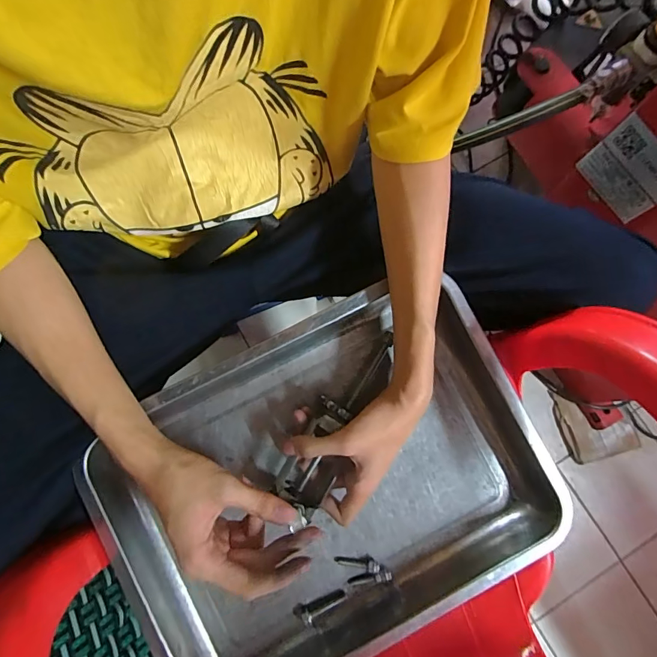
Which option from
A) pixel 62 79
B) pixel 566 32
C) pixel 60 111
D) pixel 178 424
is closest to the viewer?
pixel 62 79

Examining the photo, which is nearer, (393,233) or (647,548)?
(393,233)

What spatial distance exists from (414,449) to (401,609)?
0.157m

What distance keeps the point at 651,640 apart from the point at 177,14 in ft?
3.751

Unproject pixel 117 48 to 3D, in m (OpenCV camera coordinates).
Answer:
(-0.119, -0.158, 0.229)

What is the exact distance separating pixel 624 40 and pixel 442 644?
0.667m

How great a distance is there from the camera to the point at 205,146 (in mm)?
374

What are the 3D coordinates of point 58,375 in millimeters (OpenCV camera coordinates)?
(-209, 37, 314)

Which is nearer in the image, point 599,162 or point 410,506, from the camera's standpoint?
point 410,506

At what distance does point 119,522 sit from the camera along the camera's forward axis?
36.4 centimetres

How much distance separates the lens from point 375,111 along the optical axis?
0.318 m

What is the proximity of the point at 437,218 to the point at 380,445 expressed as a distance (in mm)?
197

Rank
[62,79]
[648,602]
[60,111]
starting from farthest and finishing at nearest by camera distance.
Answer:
[648,602] > [60,111] > [62,79]

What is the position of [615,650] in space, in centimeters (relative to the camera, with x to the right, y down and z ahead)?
(52.2, 58.5, 75.2)

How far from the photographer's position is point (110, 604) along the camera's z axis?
585mm

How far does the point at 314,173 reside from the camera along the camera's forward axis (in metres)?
0.417

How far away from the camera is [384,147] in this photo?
33.2cm

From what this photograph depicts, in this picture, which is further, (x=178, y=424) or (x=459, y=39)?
(x=178, y=424)

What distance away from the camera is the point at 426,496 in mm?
418

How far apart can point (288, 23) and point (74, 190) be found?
0.772 ft

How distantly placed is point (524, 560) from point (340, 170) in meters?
0.409

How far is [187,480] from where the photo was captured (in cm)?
30.4

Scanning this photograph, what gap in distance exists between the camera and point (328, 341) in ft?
1.389
